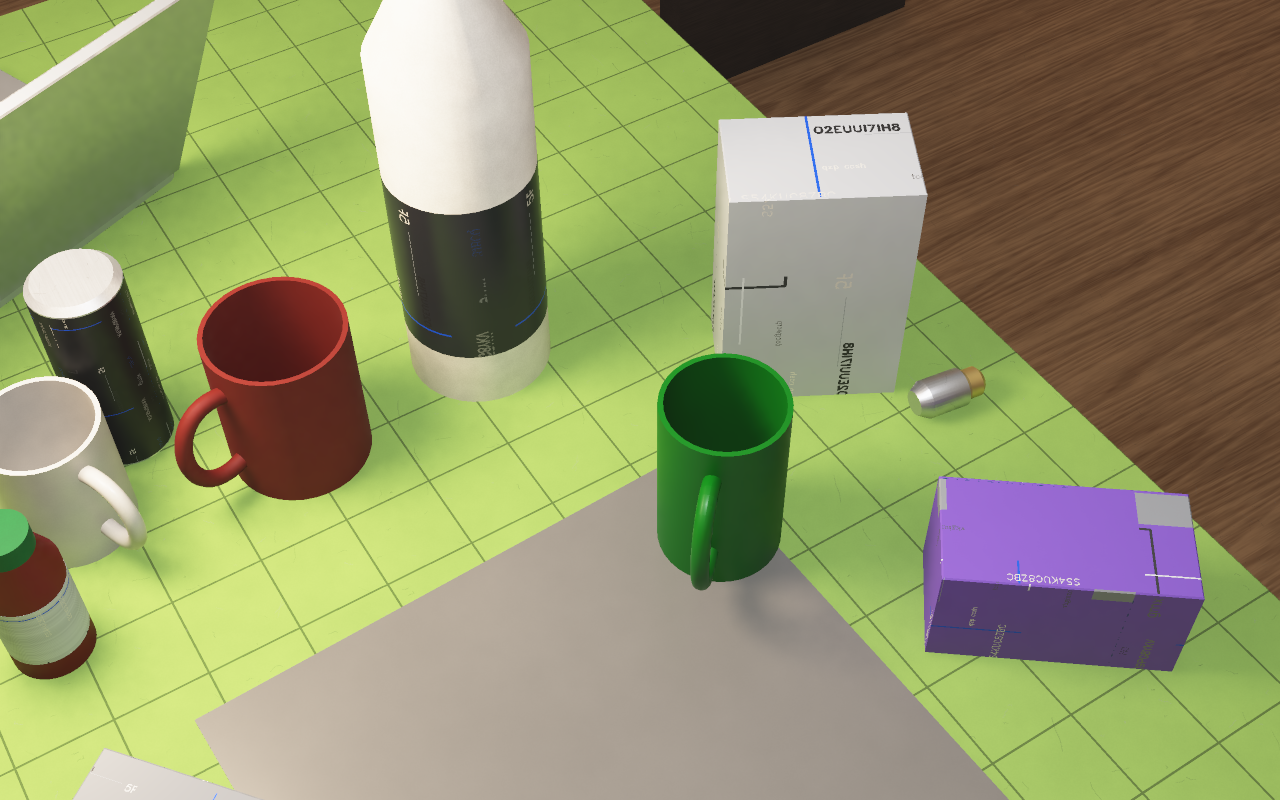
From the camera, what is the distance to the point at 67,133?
3.079 feet

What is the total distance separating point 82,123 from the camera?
3.100 ft

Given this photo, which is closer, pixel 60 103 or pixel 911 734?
pixel 911 734

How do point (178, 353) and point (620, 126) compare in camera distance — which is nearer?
point (178, 353)

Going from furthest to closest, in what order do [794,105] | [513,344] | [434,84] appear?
1. [794,105]
2. [513,344]
3. [434,84]

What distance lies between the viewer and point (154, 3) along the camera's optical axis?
0.92 meters

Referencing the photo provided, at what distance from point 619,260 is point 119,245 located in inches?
13.21

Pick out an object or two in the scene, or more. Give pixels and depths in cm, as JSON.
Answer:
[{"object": "box", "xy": [1060, 573], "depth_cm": 82.7}]

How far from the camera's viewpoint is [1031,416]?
0.99m

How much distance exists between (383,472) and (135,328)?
0.16 meters

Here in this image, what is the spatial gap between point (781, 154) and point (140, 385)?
0.39 m

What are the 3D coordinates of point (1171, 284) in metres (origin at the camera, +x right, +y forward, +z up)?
(0.716, 2.191, 0.155)

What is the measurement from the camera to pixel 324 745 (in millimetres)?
843

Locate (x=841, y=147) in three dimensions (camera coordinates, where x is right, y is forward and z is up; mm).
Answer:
(112, 902, 140)

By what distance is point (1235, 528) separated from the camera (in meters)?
1.93

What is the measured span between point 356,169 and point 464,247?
10.69 inches

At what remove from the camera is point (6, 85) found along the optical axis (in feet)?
3.88

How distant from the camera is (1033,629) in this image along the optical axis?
33.53 inches
